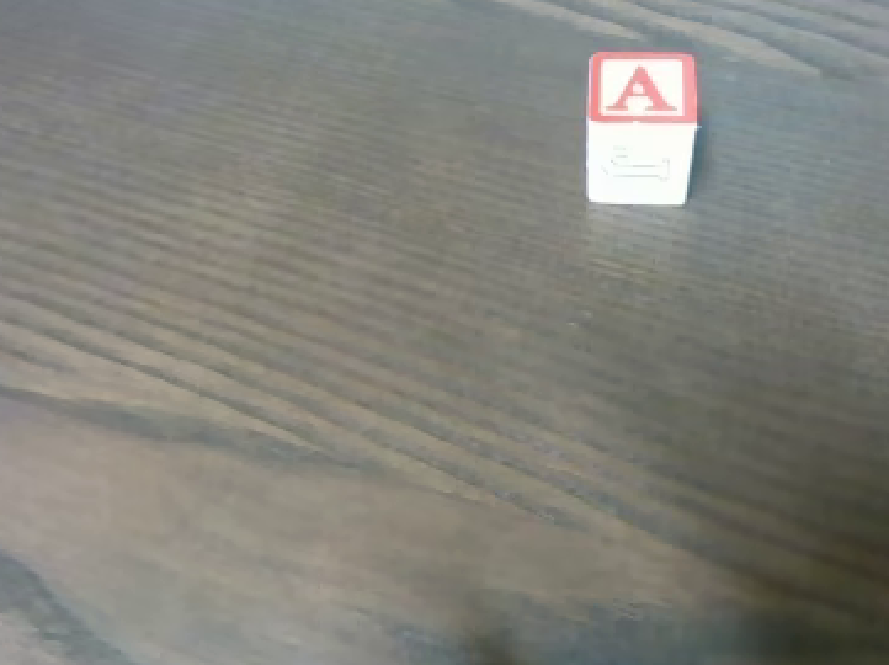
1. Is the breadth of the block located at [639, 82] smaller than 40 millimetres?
Yes.
